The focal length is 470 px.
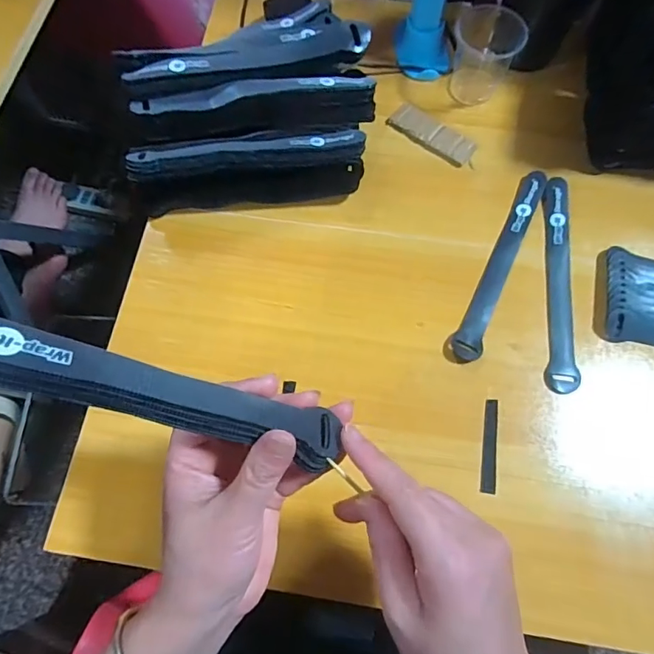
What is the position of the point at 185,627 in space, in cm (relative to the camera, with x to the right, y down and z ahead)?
(-6.8, 14.4, 22.5)

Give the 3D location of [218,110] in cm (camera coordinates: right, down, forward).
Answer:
(-9.1, -18.2, 39.5)

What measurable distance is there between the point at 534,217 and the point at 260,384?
0.338 meters

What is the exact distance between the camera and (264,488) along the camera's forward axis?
22.2cm

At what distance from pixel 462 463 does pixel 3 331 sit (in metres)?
0.313

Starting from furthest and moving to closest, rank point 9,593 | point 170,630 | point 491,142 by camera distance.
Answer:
point 9,593, point 491,142, point 170,630

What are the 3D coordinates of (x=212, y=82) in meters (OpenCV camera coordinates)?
(-0.097, -0.208, 0.400)

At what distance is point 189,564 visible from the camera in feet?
0.744

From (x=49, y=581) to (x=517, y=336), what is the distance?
874mm

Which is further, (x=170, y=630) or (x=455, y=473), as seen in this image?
(x=455, y=473)

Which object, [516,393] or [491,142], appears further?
[491,142]

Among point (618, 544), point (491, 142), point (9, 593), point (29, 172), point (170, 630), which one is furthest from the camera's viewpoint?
point (29, 172)

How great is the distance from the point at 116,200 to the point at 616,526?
1146 mm

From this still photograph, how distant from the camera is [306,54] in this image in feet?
1.364

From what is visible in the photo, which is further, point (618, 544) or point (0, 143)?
point (0, 143)

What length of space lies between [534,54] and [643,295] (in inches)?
12.01

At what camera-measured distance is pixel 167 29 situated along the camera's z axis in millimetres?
726

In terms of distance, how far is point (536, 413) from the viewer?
378mm

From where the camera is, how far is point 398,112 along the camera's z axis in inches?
19.63

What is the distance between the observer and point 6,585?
2.678 feet

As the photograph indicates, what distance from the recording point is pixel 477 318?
40.8 centimetres

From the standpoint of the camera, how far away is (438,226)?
1.473ft

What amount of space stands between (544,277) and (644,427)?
0.146 metres
